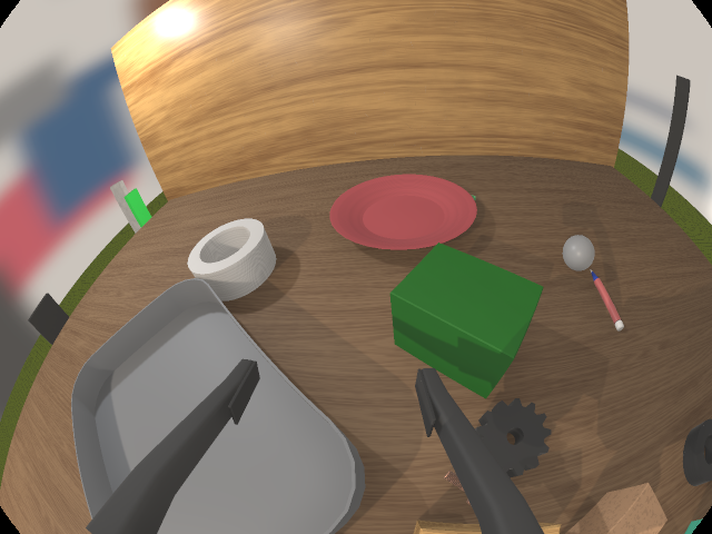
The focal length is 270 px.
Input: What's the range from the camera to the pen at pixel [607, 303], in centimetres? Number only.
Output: 19.7
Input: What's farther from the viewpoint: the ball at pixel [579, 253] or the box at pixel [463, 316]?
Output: ball
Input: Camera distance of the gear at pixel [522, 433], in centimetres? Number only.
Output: 13.6
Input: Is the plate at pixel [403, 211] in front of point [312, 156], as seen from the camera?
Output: Yes.
